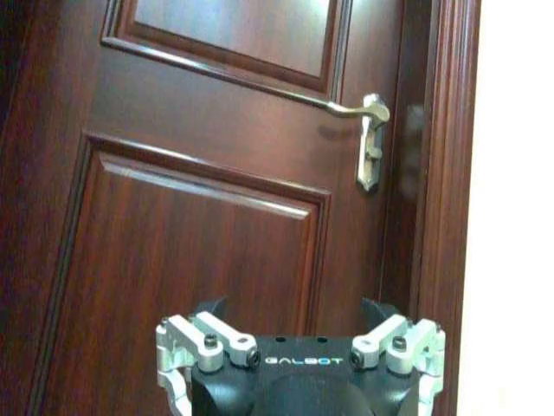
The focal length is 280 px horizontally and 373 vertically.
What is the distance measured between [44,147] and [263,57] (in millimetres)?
397

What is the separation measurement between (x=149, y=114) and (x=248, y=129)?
17.7 centimetres

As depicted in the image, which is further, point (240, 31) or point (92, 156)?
point (240, 31)

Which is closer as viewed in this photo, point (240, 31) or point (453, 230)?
point (453, 230)

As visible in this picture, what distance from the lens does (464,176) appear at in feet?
1.450

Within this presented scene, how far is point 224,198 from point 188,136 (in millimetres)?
106

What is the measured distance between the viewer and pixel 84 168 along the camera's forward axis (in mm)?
472

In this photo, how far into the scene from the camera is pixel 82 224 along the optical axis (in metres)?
0.466

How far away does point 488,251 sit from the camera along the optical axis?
1.520 ft

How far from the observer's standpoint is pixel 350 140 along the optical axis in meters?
0.548

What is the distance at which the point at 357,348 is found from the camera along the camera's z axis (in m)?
0.124

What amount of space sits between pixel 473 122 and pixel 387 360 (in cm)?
48.3

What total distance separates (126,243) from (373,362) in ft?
1.530

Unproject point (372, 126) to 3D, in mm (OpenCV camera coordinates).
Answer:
(175, -122, 539)

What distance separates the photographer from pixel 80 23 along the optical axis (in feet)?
1.605

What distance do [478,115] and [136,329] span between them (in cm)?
64.6

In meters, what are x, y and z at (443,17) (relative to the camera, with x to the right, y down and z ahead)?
(0.279, -0.249, 0.479)

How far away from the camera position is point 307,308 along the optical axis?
0.512 meters

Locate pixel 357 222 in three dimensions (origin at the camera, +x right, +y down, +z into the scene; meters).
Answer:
(0.144, 0.016, 0.536)

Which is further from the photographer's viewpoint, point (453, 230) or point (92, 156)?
point (92, 156)

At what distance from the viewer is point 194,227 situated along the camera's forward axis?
1.619 ft
